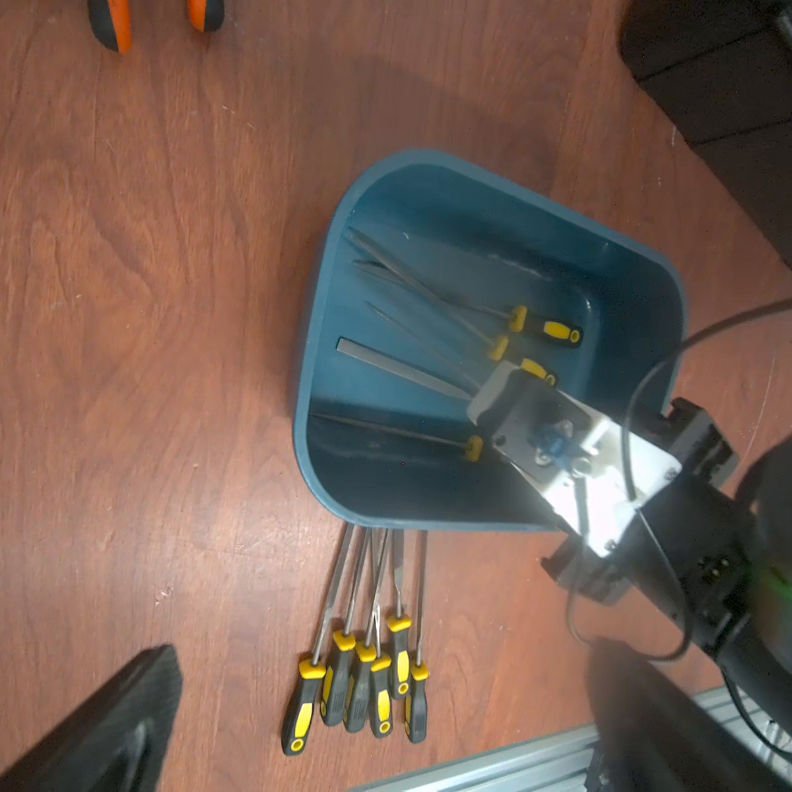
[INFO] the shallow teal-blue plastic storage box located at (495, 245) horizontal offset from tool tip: 6.9 cm to the right
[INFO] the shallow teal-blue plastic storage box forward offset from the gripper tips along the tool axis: 23.5 cm
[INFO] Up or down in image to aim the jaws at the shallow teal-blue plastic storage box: up
